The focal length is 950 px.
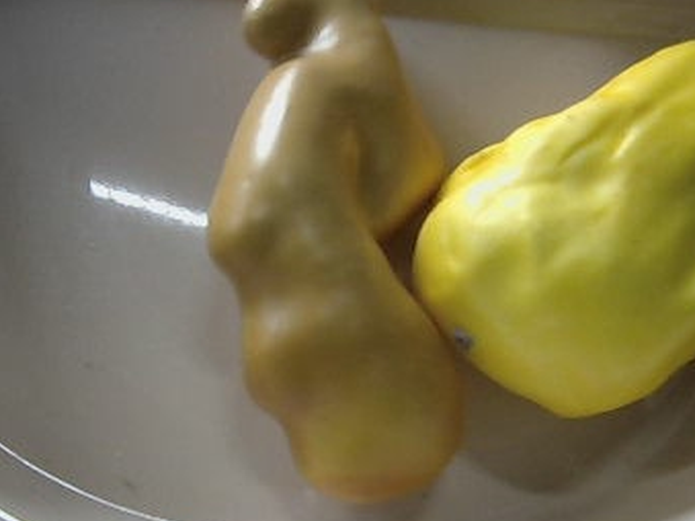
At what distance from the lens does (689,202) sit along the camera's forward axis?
0.19 meters

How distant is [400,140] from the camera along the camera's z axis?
20.5 cm

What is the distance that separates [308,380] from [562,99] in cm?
9.9

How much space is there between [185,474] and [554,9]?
0.14 m

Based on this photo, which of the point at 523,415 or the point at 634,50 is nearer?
the point at 523,415

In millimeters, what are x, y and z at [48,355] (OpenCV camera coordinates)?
(-65, 21, 203)

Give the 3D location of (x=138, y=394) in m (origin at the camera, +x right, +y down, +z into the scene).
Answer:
(-0.045, 0.029, 0.203)

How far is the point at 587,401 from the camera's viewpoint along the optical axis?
195 millimetres

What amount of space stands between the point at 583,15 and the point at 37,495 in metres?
0.17

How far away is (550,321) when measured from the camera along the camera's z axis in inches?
7.47

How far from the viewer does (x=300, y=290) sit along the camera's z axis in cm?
18.5

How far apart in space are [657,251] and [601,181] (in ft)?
0.06

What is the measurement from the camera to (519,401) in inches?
8.25

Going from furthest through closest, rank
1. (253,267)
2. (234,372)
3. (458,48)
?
(458,48), (234,372), (253,267)

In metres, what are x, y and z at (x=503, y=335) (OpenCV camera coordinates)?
(0.031, 0.015, 0.193)

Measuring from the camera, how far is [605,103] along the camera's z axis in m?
0.20

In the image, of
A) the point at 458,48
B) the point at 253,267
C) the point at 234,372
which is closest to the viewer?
the point at 253,267

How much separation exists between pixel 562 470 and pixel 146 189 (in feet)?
0.36

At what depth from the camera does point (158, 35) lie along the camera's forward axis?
0.728 feet

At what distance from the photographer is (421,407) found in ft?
0.62

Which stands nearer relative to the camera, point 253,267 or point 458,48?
point 253,267
